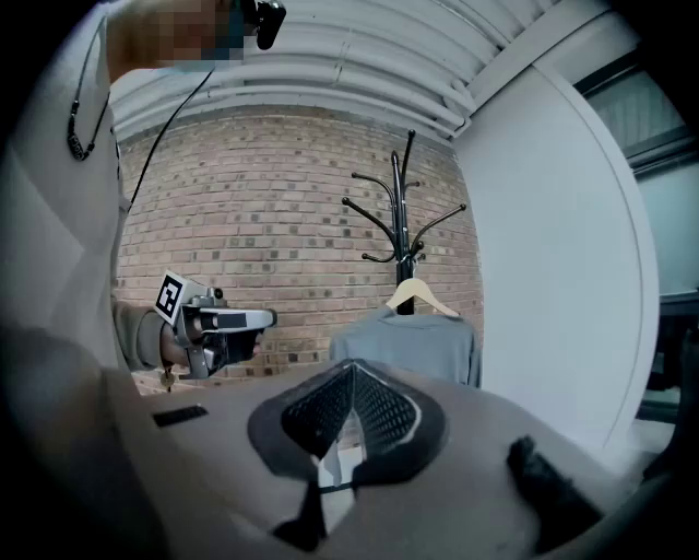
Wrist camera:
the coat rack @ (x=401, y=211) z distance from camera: 51 centimetres
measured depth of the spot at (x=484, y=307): 108 centimetres
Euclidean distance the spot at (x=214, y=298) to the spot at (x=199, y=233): 70 centimetres
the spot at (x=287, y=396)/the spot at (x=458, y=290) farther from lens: the spot at (x=458, y=290)
